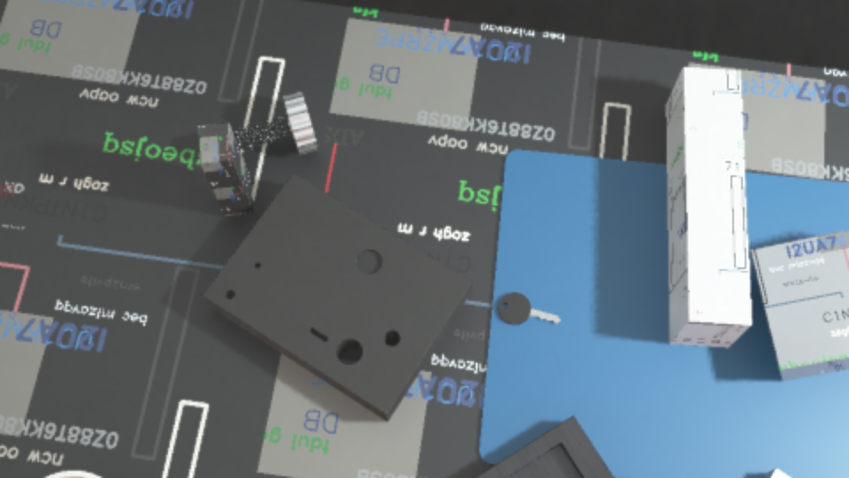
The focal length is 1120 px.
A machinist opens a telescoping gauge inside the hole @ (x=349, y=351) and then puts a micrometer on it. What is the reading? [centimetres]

2

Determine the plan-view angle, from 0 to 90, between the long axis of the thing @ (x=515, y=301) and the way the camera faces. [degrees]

90

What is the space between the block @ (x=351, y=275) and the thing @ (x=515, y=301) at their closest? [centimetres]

2

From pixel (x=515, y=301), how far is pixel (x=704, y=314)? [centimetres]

14

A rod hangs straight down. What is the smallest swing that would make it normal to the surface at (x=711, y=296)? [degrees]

0

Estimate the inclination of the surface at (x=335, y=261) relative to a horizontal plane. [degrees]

0

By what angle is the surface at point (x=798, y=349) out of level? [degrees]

19

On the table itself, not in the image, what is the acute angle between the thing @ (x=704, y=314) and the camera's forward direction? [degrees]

5

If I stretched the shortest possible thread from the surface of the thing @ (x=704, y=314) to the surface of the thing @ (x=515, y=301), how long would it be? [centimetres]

8

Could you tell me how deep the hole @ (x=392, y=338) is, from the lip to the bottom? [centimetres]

2

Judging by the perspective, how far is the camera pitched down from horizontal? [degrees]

71

